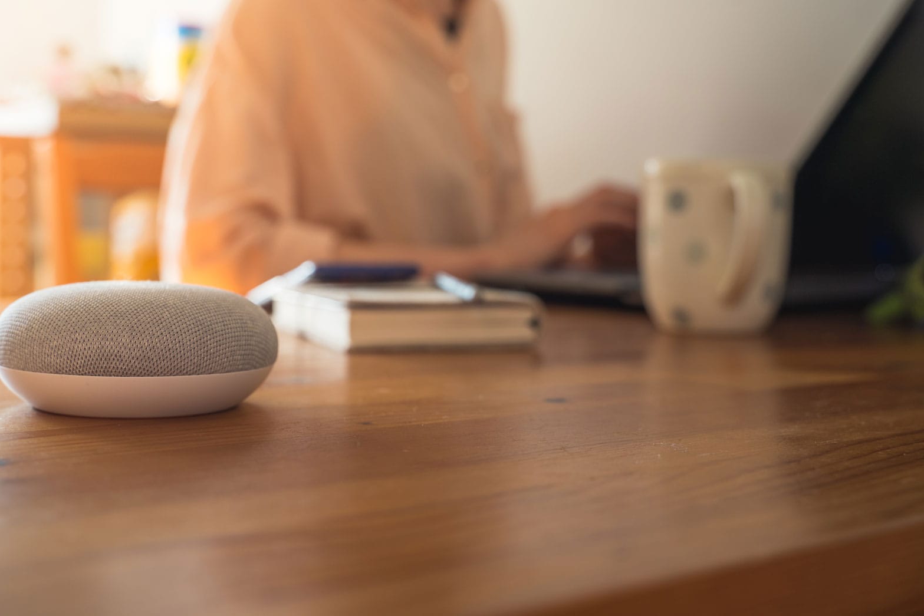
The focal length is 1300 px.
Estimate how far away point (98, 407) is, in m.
0.465
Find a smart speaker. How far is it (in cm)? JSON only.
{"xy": [131, 349], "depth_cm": 45.7}
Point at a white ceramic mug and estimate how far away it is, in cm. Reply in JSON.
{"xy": [714, 244], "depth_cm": 74.4}
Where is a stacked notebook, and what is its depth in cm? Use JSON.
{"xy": [403, 317], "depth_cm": 64.1}
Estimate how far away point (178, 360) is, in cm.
46.0
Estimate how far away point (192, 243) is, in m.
1.046
